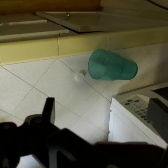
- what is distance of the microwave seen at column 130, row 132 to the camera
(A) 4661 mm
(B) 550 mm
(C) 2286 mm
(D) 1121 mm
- B
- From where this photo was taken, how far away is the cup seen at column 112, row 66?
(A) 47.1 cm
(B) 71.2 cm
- A
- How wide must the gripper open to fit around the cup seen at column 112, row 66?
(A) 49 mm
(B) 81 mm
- B
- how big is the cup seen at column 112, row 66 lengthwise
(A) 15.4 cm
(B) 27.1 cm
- A
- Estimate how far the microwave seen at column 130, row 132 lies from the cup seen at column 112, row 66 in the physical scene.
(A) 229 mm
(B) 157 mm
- A
